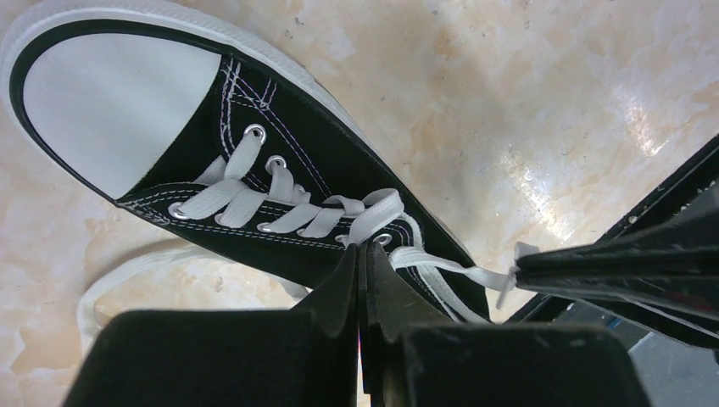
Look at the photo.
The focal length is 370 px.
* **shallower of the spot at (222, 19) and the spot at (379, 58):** the spot at (222, 19)
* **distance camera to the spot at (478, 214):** 24.2 cm
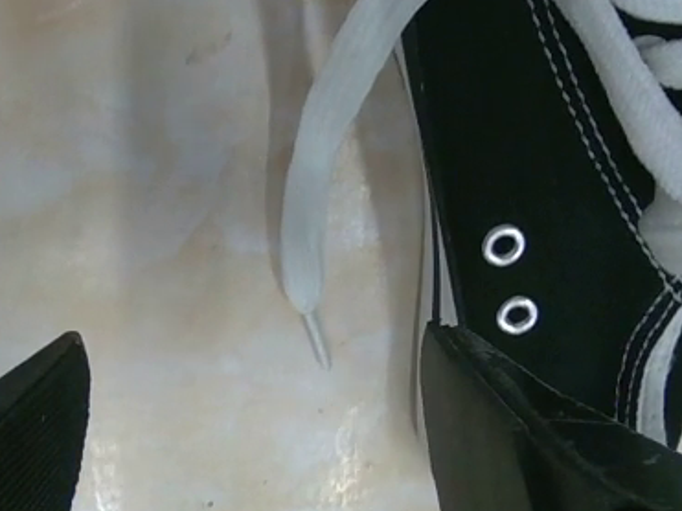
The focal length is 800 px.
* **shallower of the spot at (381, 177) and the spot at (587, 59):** the spot at (587, 59)
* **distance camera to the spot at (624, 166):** 15.7 cm
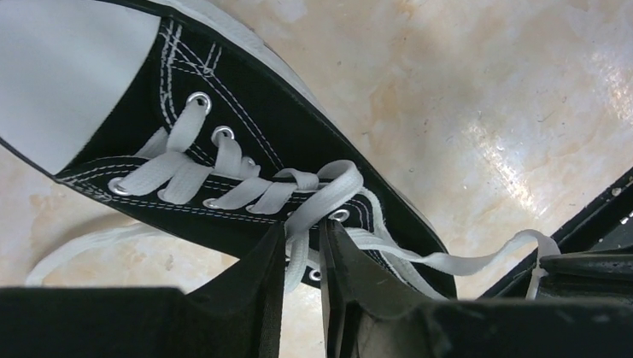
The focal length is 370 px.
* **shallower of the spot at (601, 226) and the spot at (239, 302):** the spot at (239, 302)
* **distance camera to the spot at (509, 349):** 3.1 cm
